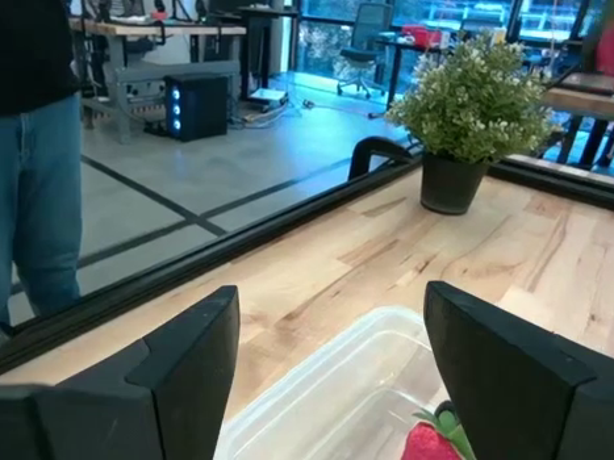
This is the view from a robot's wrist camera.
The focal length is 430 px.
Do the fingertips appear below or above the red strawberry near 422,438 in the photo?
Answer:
In the photo, the fingertips are above the red strawberry near 422,438.
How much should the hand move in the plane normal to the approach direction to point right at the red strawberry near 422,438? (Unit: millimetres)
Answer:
Shift 65 millimetres to the right and 141 millimetres down.
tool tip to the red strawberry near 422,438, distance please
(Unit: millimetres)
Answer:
The gap is 180 millimetres.
